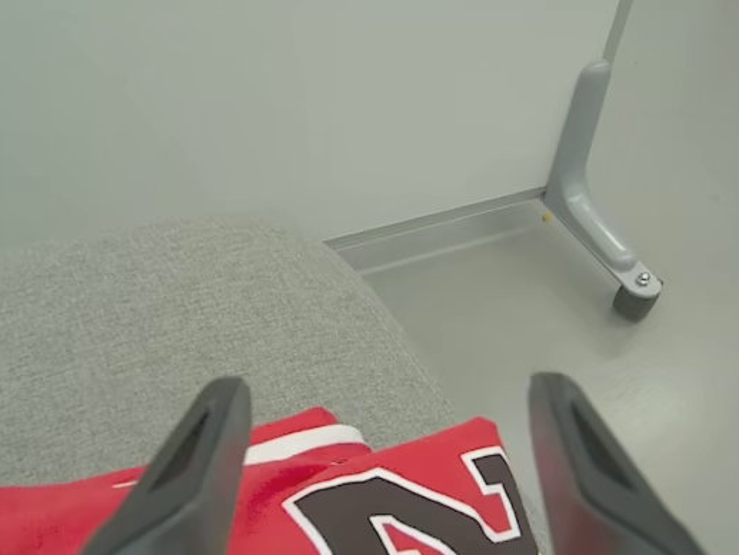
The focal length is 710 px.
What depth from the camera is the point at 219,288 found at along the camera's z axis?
35.4 centimetres

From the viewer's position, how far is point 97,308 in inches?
12.98

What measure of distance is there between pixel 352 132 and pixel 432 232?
278 millimetres

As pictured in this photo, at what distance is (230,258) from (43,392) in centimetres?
12.4

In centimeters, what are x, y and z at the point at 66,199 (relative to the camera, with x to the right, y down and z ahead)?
(-27.3, -7.0, 63.9)

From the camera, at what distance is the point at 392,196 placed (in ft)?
2.674

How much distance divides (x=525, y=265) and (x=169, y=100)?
0.588 meters

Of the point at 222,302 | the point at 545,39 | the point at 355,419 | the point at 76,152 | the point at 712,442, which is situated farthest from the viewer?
the point at 712,442

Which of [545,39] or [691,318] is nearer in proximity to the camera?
[545,39]

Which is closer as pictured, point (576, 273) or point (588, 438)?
point (588, 438)

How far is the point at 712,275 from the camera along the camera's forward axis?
1.046 metres

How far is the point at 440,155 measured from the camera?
80.7 cm

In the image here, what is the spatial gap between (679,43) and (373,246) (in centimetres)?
94.3

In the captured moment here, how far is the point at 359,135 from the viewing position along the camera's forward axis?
74.0cm

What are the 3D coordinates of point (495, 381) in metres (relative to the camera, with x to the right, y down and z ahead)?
(0.155, 0.128, 0.863)

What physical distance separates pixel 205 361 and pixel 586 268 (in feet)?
2.714

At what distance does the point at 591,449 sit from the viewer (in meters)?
0.089

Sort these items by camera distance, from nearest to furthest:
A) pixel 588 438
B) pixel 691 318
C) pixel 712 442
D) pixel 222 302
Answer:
pixel 588 438
pixel 222 302
pixel 712 442
pixel 691 318

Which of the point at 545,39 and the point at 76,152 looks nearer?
the point at 76,152

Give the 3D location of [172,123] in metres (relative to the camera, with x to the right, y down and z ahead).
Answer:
(-0.176, -0.137, 0.642)

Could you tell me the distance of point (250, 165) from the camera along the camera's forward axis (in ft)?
2.308

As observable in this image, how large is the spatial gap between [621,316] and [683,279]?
0.447 feet

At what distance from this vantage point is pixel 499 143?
836 millimetres
